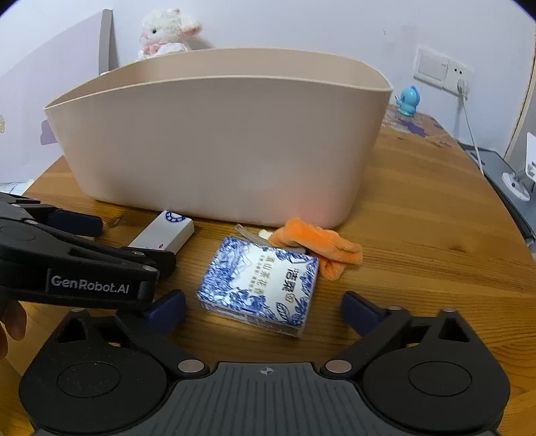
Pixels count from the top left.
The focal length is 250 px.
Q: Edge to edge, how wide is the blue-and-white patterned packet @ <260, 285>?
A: About 6.4 centimeters
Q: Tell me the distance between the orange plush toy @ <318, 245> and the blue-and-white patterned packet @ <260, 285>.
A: About 4.2 centimeters
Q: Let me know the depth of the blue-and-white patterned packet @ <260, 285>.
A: About 14.0 centimeters
